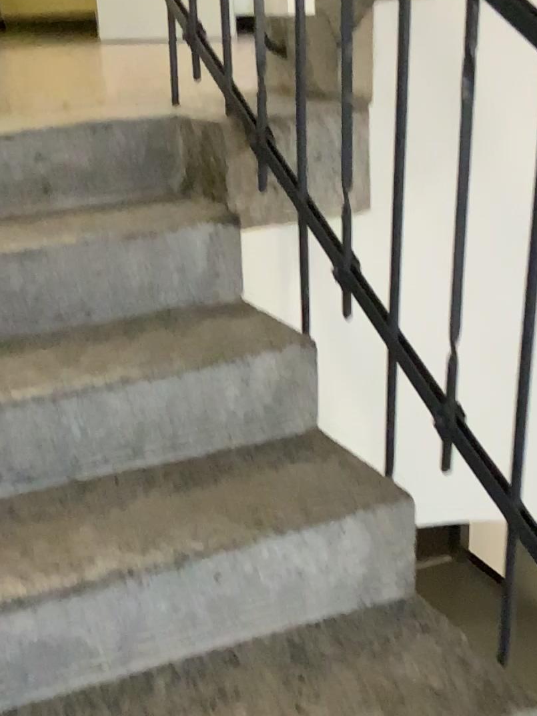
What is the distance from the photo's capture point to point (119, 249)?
185 centimetres

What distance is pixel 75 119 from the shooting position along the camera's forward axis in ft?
7.01

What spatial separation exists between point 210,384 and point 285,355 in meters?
0.15

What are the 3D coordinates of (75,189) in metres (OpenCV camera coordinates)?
(-0.37, -0.32, 2.06)

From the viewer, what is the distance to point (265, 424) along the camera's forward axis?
1.70 m

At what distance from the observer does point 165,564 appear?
4.46 ft

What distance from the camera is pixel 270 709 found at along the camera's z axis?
4.27 ft

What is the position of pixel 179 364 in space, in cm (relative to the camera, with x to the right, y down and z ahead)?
(-14, 1, 166)

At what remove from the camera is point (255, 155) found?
187 cm

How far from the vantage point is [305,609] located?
1441 mm

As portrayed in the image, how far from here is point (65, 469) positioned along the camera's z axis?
156 centimetres

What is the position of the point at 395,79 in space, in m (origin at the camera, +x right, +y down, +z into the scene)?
(0.22, -0.49, 1.92)

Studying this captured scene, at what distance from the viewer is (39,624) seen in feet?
4.23

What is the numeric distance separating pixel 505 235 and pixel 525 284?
0.99 m

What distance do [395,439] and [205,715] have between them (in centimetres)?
107

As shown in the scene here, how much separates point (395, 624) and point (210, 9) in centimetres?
120
